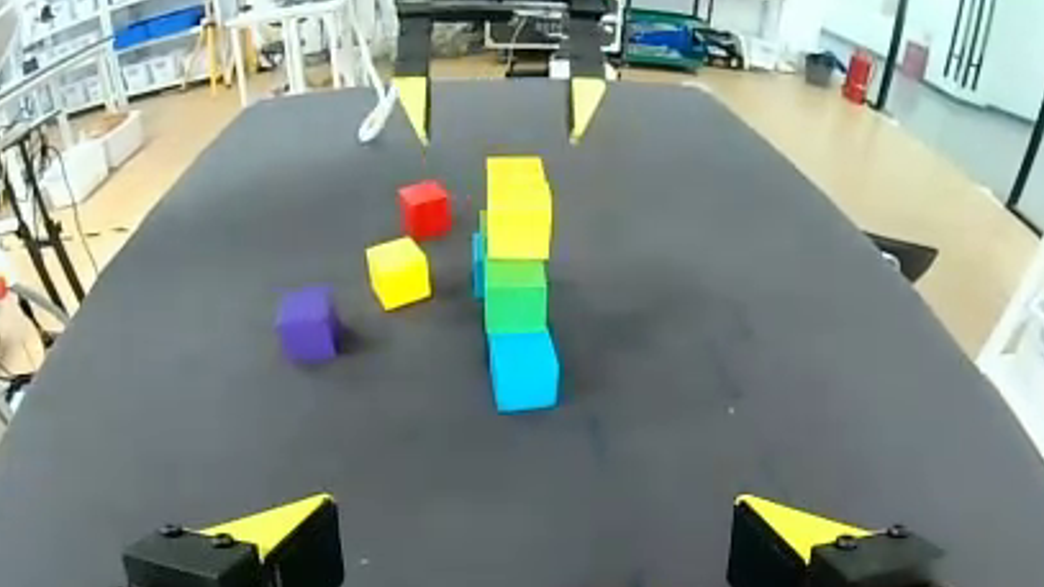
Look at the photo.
**If a curtain were drawn across the photo starting from the left edge, would the purple cube @ (x=309, y=321) be hidden before the centre is?
[a] no [b] yes**
[b] yes

**If a caption for this image read 'the purple cube @ (x=309, y=321) is on the left, the blue cube @ (x=524, y=365) is on the right', would the caption contain an error?
[a] yes [b] no**
[b] no

**Would a depth camera at this viewpoint give the red cube @ (x=427, y=206) a lesser depth reading than the blue cube @ (x=524, y=365)?
[a] no [b] yes**
[a] no

**With +z pointing forward from the camera, does the red cube @ (x=427, y=206) have the greater z coordinate compared with the green cube @ (x=514, y=283)?
[a] no [b] yes**
[b] yes

